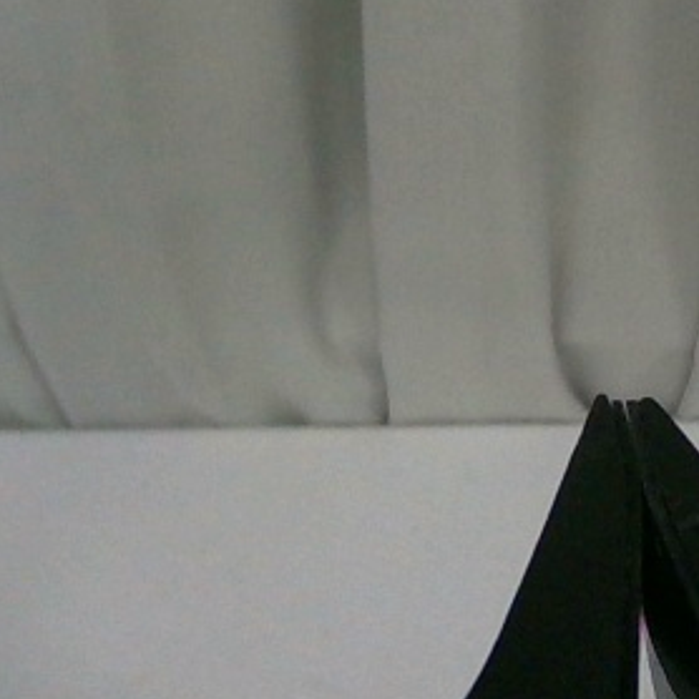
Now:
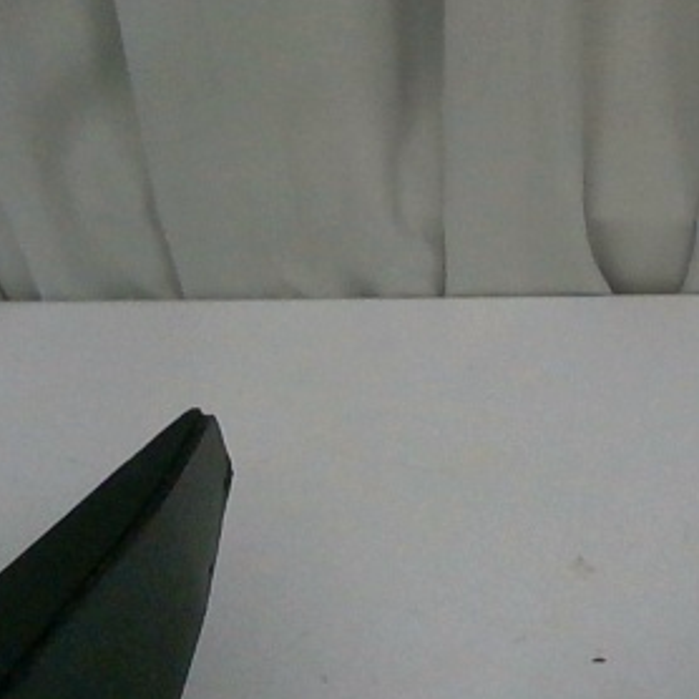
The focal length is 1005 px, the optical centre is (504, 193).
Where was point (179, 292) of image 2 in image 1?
[64, 421]
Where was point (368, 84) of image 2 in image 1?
[274, 189]
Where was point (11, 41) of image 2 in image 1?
out of view
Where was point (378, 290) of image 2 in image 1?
[307, 417]
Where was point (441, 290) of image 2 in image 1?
[383, 418]
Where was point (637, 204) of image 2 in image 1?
[622, 323]
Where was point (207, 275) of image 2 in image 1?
[94, 403]
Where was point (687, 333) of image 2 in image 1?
hidden
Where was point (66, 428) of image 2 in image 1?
out of view
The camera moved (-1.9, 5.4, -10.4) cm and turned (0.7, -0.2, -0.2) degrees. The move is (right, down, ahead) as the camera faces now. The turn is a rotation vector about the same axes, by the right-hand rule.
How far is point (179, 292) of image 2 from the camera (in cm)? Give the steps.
Same point in image 1: (64, 421)
Lens distortion: small
Without the rotation = (64, 421) rotated by (-0.7, 0.2, 0.2) degrees = (66, 432)
Disparity in y = 432 − 292 = 140 px
Pixels from centre = 432 − 193 = 239 px
Depth = (focal length × move down − pixels from centre × move ahead) ÷ disparity = (1005 × 5.4 − 239 × (-10.4)) ÷ 140 = (5427 − (-2485.6)) ÷ 140 = 7912.6 ÷ 140 = 56.5 cm
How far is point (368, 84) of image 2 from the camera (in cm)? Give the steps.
Same point in image 1: (274, 189)
Lens distortion: small
Without the rotation = (274, 189) rotated by (-0.7, 0.2, 0.2) degrees = (278, 200)
Disparity in y = 200 − 84 = 116 px
Pixels from centre = 200 − 193 = 7 px
Depth = (focal length × move down − pixels from centre × move ahead) ÷ disparity = (1005 × 5.4 − 7 × (-10.4)) ÷ 116 = (5427 − (-72.8)) ÷ 116 = 5499.8 ÷ 116 = 47.4 cm
